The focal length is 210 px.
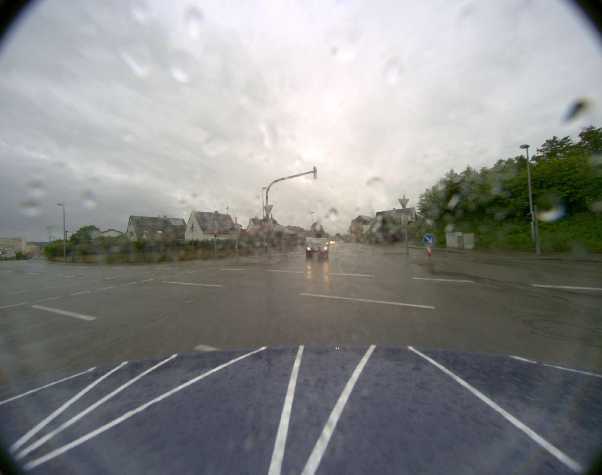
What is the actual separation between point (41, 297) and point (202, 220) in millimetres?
39830

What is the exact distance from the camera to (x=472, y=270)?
927cm

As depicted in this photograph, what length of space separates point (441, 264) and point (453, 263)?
2003mm

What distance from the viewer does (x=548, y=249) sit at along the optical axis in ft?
49.2

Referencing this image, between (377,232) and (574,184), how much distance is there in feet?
92.1

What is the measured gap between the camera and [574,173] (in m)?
16.5

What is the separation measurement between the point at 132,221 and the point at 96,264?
37065mm

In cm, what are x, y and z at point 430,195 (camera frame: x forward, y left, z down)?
(2912, -1767, -605)

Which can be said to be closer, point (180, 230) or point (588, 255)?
point (588, 255)

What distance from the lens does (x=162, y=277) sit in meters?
10.2

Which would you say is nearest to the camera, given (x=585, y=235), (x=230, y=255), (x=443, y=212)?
(x=585, y=235)

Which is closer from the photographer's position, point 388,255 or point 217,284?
point 217,284

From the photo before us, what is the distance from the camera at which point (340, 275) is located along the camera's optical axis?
8.88 m

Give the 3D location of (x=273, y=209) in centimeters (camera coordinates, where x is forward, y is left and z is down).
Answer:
(1535, 210, -224)

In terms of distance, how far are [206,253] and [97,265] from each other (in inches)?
408

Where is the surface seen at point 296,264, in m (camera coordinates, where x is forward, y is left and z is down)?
(13.09, 0.33, 1.49)

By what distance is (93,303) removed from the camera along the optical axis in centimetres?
604

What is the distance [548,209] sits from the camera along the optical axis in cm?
1731

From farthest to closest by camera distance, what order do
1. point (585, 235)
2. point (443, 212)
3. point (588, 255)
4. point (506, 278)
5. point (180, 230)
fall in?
1. point (180, 230)
2. point (443, 212)
3. point (585, 235)
4. point (588, 255)
5. point (506, 278)

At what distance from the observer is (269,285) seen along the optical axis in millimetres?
7499

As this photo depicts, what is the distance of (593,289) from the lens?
6.04m

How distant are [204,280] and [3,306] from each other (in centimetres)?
530
